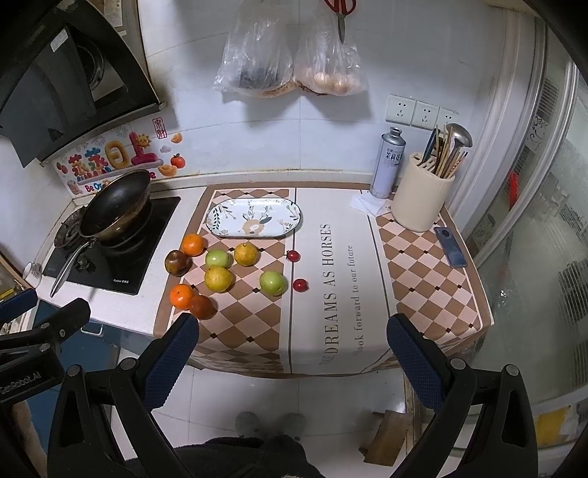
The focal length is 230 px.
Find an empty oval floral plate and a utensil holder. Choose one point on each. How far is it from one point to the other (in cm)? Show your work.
Empty oval floral plate: at (254, 217), depth ≈ 66.9 cm
Utensil holder: at (422, 204), depth ≈ 55.3 cm
Offset across the image ≈ 47.9 cm
Depth offset = 66.9 − 55.3 = 11.6 cm
Total distance = √(offset across the image² + depth offset²) = √(47.9² + 11.6²) = 49.3 cm
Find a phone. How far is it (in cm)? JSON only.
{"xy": [450, 252], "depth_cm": 56.7}
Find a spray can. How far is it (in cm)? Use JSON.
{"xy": [387, 164], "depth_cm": 61.8}
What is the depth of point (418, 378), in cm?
7.2
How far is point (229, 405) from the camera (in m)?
0.970
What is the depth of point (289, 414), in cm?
93.7
